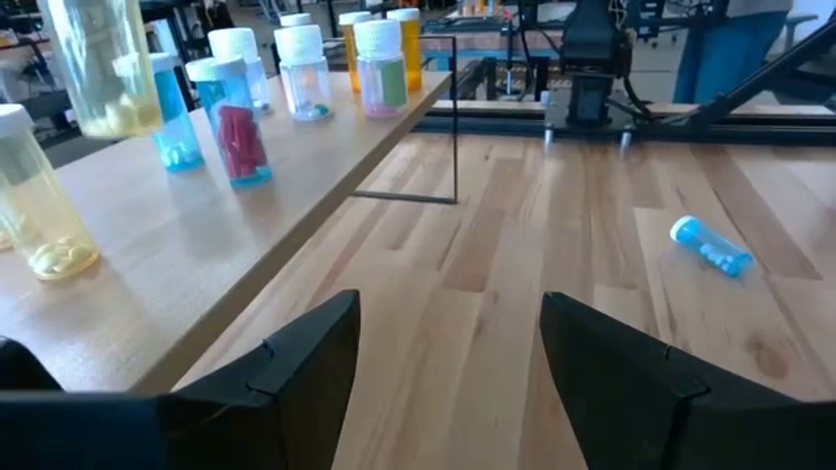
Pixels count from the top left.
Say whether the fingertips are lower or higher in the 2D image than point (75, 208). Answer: The fingertips are lower in the 2D image.
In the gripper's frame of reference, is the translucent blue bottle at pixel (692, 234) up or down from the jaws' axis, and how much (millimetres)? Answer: You'd move 72 mm down.
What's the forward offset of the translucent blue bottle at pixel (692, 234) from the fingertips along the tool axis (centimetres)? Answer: Estimated 26.6 cm.
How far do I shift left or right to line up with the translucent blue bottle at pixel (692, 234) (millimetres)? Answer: It comes to 237 mm to the right.
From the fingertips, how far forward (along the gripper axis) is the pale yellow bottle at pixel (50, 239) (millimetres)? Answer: About 56 mm, forward only.
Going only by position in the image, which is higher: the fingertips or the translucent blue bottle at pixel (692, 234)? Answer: The translucent blue bottle at pixel (692, 234) is higher in the image.
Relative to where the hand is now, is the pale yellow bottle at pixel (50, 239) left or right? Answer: Should be left.
